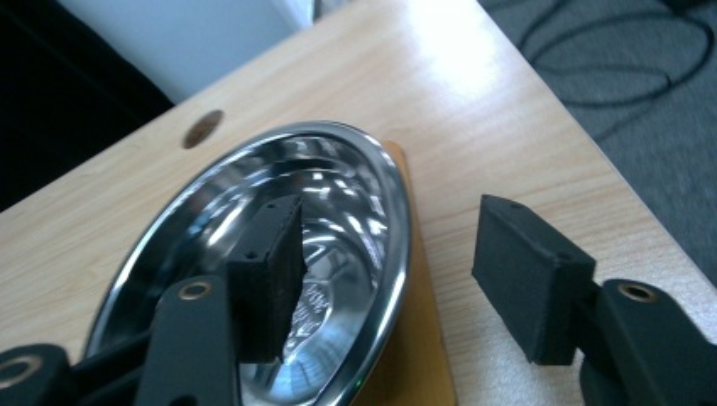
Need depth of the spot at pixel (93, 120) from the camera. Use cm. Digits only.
135
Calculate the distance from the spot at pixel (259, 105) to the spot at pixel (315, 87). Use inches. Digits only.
2
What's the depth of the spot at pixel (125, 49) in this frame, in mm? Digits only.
1619
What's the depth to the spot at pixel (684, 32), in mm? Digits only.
980
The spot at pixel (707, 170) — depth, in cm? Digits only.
77
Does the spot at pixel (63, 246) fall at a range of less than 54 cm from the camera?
yes
